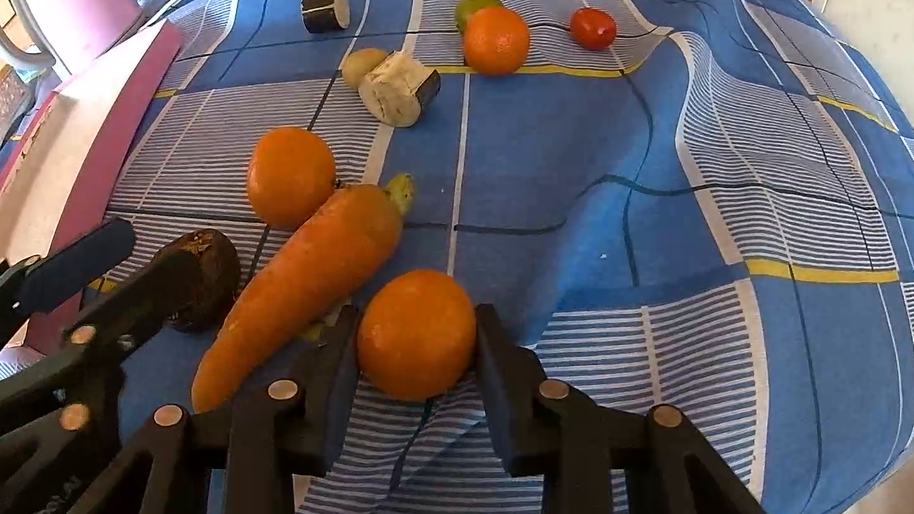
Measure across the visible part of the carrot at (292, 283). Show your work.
Physical span ≈ 2.4 cm
Edge pixels: (270, 260), (321, 313)
Apparent span = √((321 - 270)² + (313 - 260)²) = 74 px
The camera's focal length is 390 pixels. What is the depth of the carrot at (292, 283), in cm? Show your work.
Depth = focal length · physical span / apparent span = 390 · 2.4 / 74 = 12.6 cm
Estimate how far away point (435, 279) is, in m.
0.111
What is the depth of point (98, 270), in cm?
11.6
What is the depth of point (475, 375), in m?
0.109
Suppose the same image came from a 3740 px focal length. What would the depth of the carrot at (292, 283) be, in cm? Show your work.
Depth = focal length · physical span / apparent span = 3740 · 2.4 / 74 = 121.3 cm
